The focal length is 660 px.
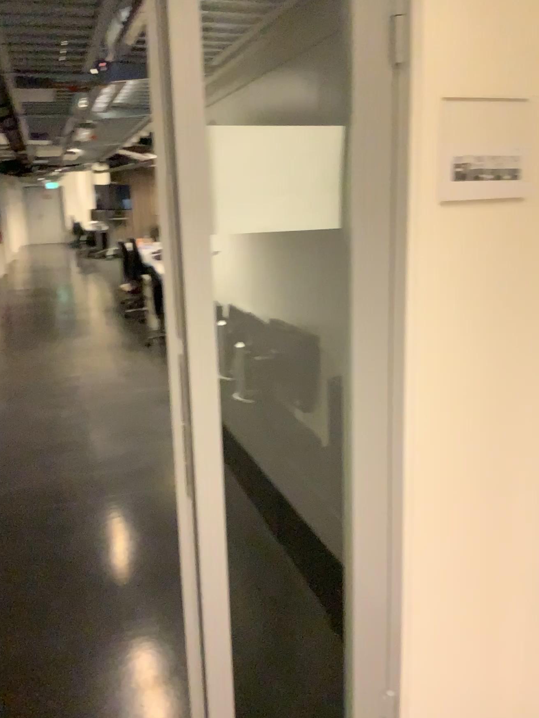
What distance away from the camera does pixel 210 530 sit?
1429 mm

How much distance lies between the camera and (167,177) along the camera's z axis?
1.30 meters

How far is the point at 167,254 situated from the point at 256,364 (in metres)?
1.70

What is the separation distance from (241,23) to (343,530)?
1.95 metres

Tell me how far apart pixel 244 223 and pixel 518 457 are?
2.77 feet

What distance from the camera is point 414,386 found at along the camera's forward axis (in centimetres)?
153

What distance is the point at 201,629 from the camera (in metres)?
1.50

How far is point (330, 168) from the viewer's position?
1.38 meters

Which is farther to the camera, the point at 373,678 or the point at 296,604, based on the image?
the point at 296,604

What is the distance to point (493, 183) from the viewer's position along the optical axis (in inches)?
55.4

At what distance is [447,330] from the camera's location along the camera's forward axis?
1513 mm

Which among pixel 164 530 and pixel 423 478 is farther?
pixel 164 530

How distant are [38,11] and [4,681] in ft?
7.09

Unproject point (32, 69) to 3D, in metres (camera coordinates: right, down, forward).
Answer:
(-1.05, -1.28, 2.86)

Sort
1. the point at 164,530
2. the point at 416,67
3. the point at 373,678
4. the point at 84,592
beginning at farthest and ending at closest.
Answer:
the point at 164,530, the point at 84,592, the point at 373,678, the point at 416,67

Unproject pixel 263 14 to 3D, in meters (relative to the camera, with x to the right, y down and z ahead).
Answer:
(-0.02, -1.26, 2.37)

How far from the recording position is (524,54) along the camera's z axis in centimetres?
136

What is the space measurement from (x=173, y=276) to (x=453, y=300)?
2.10 ft

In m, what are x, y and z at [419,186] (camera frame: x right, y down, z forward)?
(0.32, -0.37, 1.40)

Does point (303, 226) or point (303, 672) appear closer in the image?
point (303, 226)

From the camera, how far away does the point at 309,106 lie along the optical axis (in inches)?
112

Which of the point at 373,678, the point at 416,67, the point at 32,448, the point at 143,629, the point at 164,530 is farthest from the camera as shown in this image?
the point at 32,448

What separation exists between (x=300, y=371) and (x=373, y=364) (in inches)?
50.3
